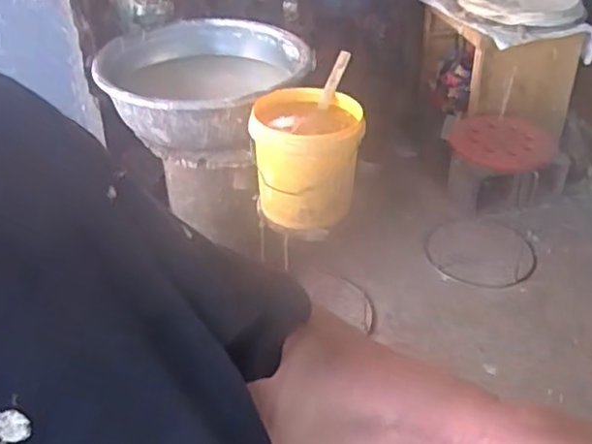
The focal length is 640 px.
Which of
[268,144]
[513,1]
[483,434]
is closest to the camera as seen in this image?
[483,434]

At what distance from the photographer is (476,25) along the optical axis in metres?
1.852

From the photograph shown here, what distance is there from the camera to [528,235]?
225.2cm

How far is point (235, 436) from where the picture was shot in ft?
0.896

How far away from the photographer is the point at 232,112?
1.545 metres

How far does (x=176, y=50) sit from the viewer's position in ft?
6.479

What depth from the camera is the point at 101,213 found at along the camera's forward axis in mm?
250

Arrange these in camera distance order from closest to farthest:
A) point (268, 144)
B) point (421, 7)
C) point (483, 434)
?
1. point (483, 434)
2. point (268, 144)
3. point (421, 7)

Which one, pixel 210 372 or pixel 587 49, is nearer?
pixel 210 372

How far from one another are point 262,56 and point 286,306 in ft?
5.484

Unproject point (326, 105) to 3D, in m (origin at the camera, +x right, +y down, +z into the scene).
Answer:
(0.074, -0.285, 1.562)

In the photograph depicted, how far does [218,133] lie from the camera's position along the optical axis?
5.331 ft

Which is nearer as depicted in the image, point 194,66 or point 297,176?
point 297,176

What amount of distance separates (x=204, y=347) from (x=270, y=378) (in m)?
0.076

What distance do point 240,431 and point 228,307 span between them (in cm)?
5.7

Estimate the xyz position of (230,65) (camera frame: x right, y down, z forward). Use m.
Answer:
(-0.200, -0.476, 1.961)

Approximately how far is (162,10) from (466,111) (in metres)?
1.043

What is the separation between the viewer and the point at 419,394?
0.955 feet

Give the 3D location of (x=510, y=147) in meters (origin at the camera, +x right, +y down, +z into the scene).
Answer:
(0.611, -0.211, 1.801)

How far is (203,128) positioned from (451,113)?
1.028m

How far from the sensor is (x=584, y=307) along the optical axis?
2.140 metres

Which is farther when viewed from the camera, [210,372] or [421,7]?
[421,7]

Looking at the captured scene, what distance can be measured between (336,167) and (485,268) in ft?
2.891
